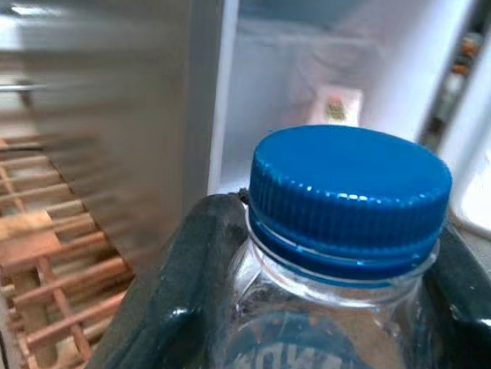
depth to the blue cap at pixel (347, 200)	5.5 cm
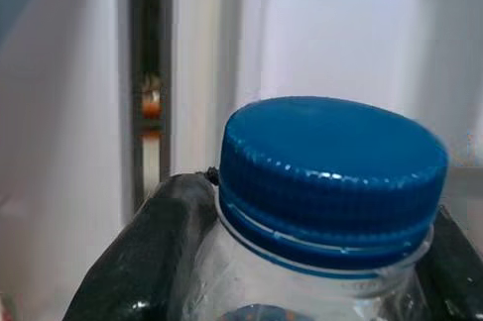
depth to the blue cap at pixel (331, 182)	5.4 cm
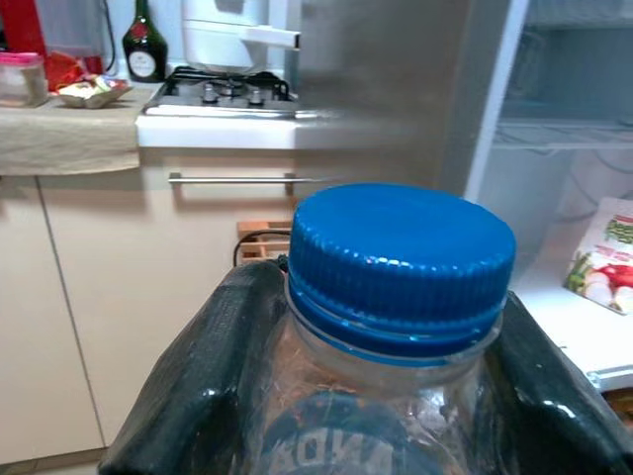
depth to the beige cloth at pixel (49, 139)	54.3 cm
